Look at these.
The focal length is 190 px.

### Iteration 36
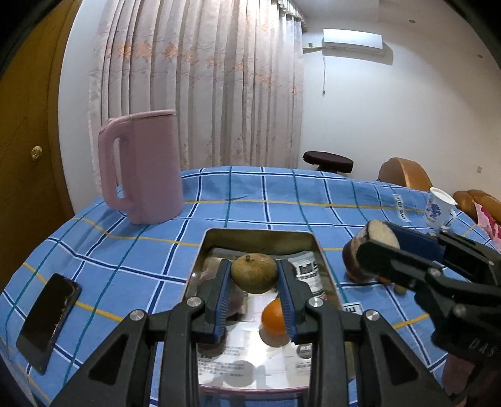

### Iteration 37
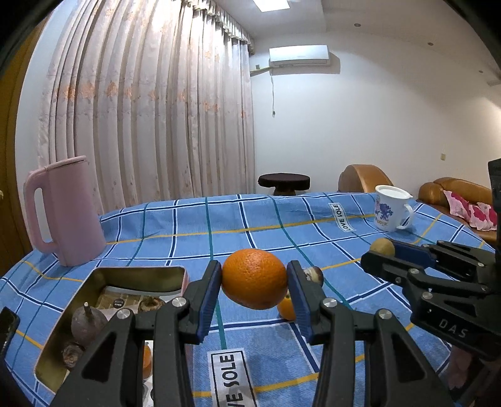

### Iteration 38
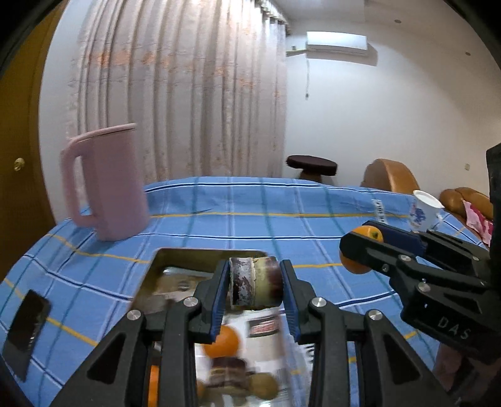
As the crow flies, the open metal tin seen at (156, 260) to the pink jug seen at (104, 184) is 184 mm.
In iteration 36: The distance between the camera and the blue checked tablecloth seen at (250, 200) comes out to 429 mm.
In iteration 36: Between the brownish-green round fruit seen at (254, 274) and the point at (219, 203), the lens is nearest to the brownish-green round fruit seen at (254, 274).
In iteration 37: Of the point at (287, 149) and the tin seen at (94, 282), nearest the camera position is the tin seen at (94, 282).
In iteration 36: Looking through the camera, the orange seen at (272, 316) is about 160 mm away.
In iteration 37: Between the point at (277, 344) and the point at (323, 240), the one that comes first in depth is the point at (277, 344).
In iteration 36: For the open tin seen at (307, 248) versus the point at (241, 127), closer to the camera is the open tin seen at (307, 248).
